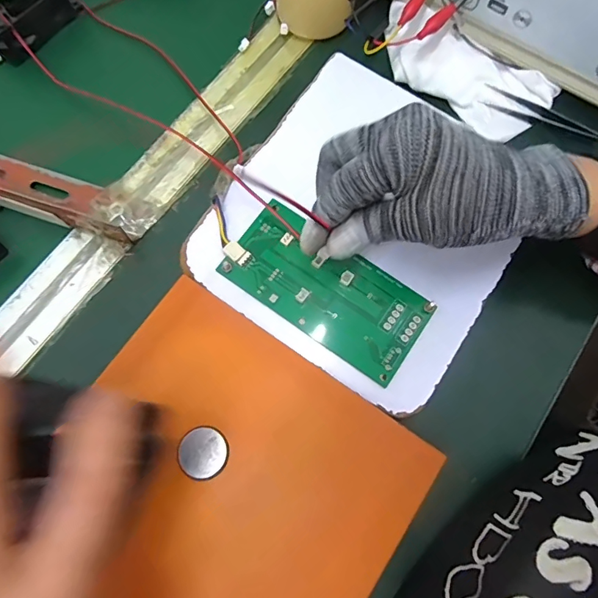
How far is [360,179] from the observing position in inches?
8.92

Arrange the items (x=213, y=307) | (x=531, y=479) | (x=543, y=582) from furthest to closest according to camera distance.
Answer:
(x=213, y=307) > (x=531, y=479) > (x=543, y=582)

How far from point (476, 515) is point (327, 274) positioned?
17.0cm

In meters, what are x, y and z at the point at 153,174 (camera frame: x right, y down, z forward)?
(-0.110, -0.094, 0.338)

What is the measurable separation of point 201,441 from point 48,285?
0.527 feet

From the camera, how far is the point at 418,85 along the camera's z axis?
0.349m

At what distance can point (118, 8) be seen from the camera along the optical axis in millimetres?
406

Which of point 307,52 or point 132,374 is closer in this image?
point 132,374

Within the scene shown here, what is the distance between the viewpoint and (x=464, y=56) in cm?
34.0

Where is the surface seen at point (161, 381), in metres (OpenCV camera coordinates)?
(-0.083, 0.050, 0.271)

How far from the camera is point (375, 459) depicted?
0.886 ft

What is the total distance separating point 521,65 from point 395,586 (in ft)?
1.246

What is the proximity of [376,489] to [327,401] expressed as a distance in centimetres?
5.9

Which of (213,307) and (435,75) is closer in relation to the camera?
(213,307)

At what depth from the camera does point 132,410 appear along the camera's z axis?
0.181m

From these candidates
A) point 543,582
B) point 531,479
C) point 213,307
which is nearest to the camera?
point 543,582

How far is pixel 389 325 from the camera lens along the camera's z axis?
290 millimetres

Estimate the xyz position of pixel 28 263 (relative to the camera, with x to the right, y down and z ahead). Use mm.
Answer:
(-207, -27, 345)

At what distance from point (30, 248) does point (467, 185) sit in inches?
12.49

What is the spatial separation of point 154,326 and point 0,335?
11.2 centimetres

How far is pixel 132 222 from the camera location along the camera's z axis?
0.323m

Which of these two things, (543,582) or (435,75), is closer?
(543,582)

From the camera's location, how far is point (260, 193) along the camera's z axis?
0.312 meters
